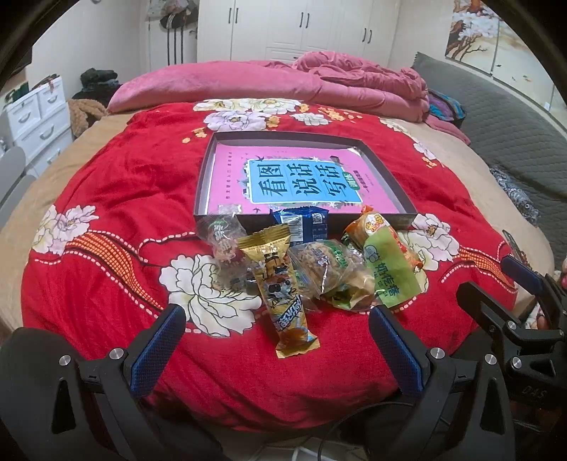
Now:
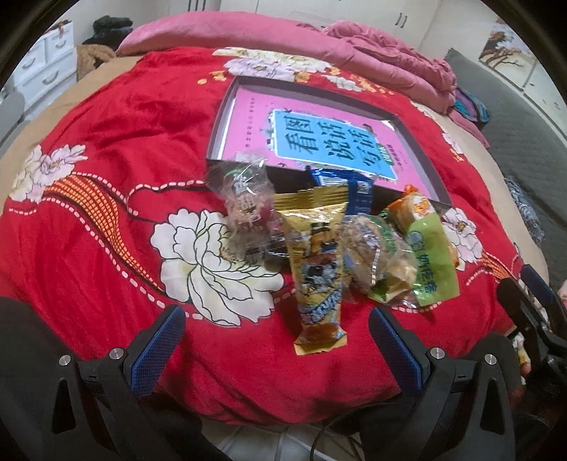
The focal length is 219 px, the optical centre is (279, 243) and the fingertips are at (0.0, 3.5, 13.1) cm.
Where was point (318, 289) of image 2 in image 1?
[280, 301]
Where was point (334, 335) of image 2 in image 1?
[304, 339]
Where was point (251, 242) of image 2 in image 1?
[233, 274]
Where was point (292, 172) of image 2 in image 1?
[263, 216]
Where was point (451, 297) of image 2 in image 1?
[413, 297]
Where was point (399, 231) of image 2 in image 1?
[359, 247]
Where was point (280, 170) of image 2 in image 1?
[251, 216]
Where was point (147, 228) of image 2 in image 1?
[155, 271]
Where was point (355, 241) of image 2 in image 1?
[310, 263]
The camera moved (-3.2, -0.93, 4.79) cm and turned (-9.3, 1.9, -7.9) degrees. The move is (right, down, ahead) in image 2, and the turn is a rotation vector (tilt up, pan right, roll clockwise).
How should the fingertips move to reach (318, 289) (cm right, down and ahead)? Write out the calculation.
In image 1: (280, 301)
Lens distortion: small
Corrected for the turn = (280, 301) rotated by (9.3, -1.9, 7.9) degrees = (267, 263)
Shift in x = 267 - 318 = -51 px
Pixels from centre = 267 - 279 = -12 px
Depth = (focal length * move right - pixels from centre * move ahead) / shift = (219 * (-3.2) - (-12) * 4.79) / (-51) = (-700.8 - (-57.48)) / (-51) = -643.32 / (-51) = 12.6 cm
Right of the camera = (x - centre x) * depth / focal length = (318 - 279) * 12.6 / 219 = 2.2 cm
Down from the camera = (y - centre y) * depth / focal length = (289 - 243) * 12.6 / 219 = 2.6 cm
From the fingertips = (right, down, depth) - fingertips = (2.2, 2.6, 12.6) - (0.0, 3.5, 13.1) = (2.2, -0.9, -0.5) cm
Between the fingers? maybe
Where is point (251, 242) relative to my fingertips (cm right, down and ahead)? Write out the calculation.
In image 1: (233, 274)
Lens distortion: small
Corrected for the turn = (233, 274) rotated by (9.3, -1.9, 7.9) degrees = (224, 231)
Shift in x = 224 - 251 = -27 px
Pixels from centre = 224 - 279 = -55 px
Depth = (focal length * move right - pixels from centre * move ahead) / shift = (219 * (-3.2) - (-55) * 4.79) / (-27) = (-700.8 - (-263.45)) / (-27) = -437.35 / (-27) = 16.2 cm
Right of the camera = (x - centre x) * depth / focal length = (251 - 279) * 16.2 / 219 = -2.1 cm
Down from the camera = (y - centre y) * depth / focal length = (242 - 243) * 16.2 / 219 = -0.1 cm
From the fingertips = (right, down, depth) - fingertips = (-2.1, -0.1, 16.2) - (0.0, 3.5, 13.1) = (-2.1, -3.6, 3.1) cm
Between the fingers? no
